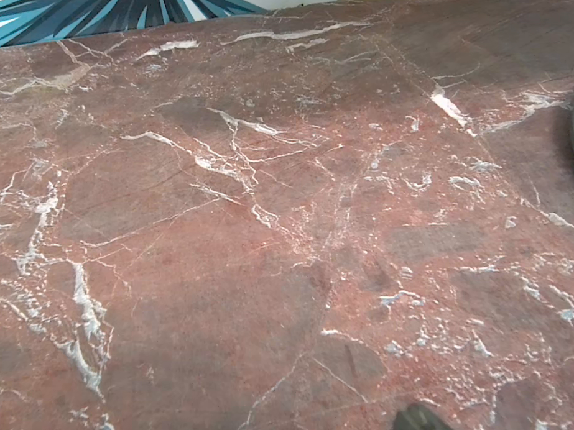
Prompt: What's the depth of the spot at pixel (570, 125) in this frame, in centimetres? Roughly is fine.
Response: 30

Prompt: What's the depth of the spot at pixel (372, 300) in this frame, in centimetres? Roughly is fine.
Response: 22

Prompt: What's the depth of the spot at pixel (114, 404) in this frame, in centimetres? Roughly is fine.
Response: 17

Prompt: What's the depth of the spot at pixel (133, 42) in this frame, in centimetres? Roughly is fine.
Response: 35

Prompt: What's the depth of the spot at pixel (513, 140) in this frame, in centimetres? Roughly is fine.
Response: 30

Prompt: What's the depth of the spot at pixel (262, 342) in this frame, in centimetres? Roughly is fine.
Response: 20

